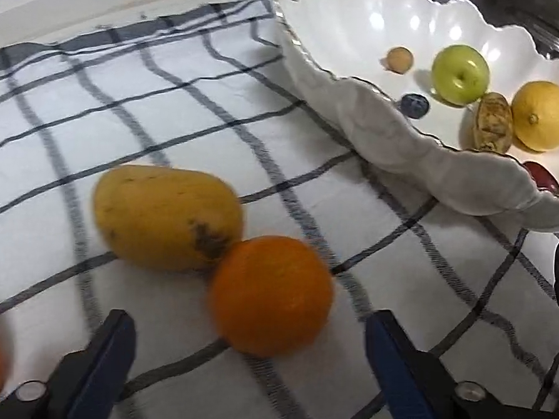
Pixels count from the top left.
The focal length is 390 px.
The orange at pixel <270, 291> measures 1.8 inches across.
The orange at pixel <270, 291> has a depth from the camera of 5.0 inches.
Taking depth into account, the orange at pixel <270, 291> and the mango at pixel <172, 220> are 1.8 inches apart.
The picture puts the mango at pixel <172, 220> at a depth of 5.6 inches.
